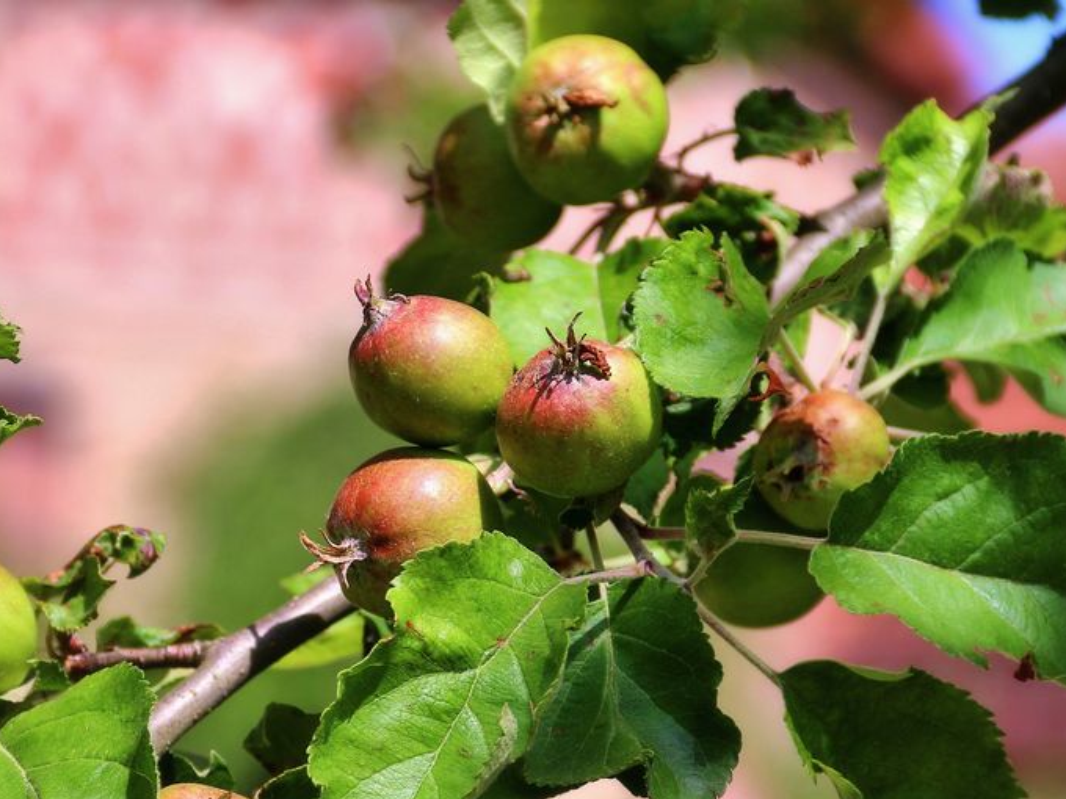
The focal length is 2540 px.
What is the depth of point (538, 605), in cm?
50.1
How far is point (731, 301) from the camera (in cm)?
53.6
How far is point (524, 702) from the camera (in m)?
0.49
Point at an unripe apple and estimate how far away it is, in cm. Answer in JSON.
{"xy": [400, 517], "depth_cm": 51.9}
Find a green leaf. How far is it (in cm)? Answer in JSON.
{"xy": [439, 699], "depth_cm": 48.9}
